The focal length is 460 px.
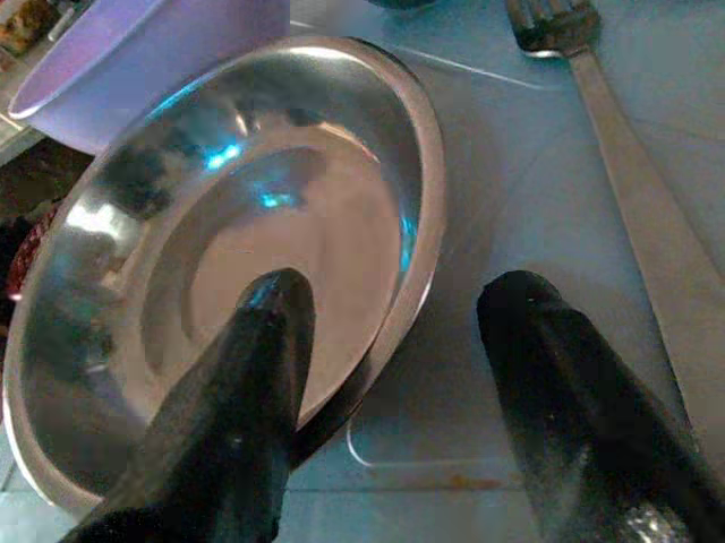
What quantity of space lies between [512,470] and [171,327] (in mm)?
127

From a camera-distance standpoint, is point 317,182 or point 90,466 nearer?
point 90,466

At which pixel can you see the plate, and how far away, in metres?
[227,282], 0.163 metres

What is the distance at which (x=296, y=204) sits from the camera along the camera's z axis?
16.2 cm

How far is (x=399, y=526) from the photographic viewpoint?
8.9 cm

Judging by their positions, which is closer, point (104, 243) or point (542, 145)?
point (542, 145)

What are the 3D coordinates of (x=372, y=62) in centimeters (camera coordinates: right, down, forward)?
(0.4, -5.9, 13.2)

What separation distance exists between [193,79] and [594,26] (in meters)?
0.14

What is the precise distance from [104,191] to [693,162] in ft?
0.61

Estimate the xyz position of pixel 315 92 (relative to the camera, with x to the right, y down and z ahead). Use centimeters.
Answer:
(-1.5, -5.9, 15.6)

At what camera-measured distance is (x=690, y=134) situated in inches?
3.92

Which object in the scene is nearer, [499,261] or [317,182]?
[499,261]

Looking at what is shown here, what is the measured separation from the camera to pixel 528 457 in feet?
0.26

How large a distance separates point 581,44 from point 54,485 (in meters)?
0.18

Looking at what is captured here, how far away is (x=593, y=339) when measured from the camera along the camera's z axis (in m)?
0.07

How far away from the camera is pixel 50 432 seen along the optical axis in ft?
0.44

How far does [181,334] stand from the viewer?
0.530ft

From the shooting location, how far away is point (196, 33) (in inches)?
6.78
